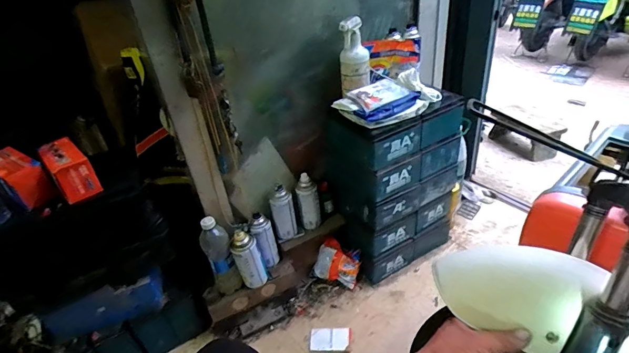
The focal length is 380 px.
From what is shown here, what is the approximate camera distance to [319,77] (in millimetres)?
992

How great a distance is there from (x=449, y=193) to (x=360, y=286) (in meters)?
0.383

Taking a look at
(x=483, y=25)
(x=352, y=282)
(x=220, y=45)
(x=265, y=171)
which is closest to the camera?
(x=220, y=45)

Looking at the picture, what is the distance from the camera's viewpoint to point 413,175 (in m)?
0.990

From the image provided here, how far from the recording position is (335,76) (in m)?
1.014

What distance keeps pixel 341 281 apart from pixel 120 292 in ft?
1.848

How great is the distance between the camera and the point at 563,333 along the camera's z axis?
16.61 inches

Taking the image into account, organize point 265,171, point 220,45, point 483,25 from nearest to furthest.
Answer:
point 220,45 < point 265,171 < point 483,25

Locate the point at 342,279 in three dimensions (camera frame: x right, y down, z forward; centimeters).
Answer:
(8.0, 29.5, 108.1)

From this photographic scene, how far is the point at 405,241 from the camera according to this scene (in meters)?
1.100

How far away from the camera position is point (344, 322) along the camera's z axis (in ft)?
3.351

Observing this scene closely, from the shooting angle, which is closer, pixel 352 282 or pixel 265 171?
pixel 265 171

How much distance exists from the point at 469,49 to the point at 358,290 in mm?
871

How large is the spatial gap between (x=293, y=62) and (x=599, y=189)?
2.229 ft

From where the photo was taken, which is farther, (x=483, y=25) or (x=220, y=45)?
(x=483, y=25)

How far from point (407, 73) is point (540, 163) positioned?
3.549 ft

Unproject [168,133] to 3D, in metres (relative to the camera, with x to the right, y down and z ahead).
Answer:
(-0.321, -0.095, 0.829)

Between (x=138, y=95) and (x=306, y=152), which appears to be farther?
(x=306, y=152)

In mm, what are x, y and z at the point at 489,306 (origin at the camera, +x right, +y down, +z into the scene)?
(206, 153, 444)

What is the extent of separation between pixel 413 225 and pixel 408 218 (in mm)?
43

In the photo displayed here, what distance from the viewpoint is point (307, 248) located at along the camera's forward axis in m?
1.091

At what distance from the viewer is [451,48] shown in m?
1.295

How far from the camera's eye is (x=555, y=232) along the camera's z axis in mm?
594
